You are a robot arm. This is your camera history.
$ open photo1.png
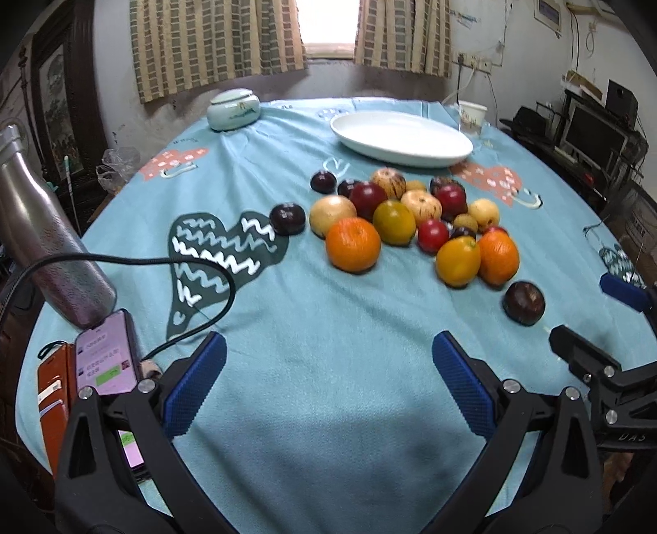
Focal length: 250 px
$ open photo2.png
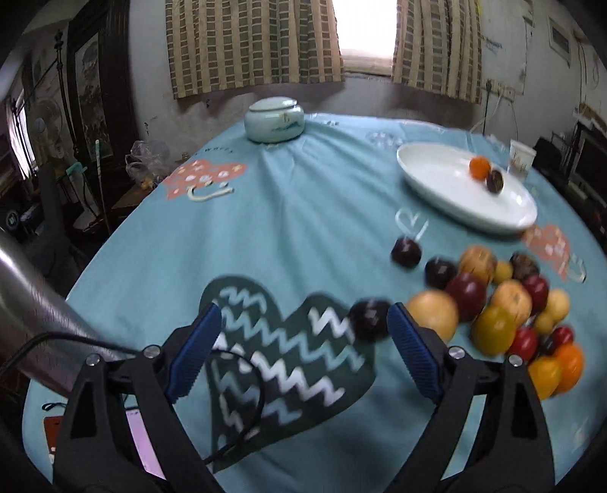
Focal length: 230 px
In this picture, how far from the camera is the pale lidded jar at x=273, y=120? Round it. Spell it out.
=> Forty-three centimetres.
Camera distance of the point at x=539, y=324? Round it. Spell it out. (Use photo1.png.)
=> Sixteen centimetres.
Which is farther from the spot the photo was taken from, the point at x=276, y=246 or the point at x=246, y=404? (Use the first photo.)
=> The point at x=276, y=246.
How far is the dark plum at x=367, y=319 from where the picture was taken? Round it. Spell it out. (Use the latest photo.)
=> Fifteen centimetres.
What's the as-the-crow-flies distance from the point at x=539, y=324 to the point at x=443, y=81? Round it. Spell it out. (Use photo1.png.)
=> One hundred thirty-two centimetres.
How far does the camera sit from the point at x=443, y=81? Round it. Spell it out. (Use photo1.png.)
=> Ninety-five centimetres.
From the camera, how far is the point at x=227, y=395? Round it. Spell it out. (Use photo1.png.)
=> Fourteen centimetres.
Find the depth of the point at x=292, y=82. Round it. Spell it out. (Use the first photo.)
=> Ninety-eight centimetres.
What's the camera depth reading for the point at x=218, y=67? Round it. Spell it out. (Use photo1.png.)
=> Seventy-eight centimetres.
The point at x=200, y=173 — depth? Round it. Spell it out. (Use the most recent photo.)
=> Thirty-six centimetres.
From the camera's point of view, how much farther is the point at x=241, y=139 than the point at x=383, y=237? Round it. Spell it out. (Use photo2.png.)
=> Twenty-five centimetres.
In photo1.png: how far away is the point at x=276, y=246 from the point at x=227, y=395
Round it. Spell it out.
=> Fourteen centimetres.
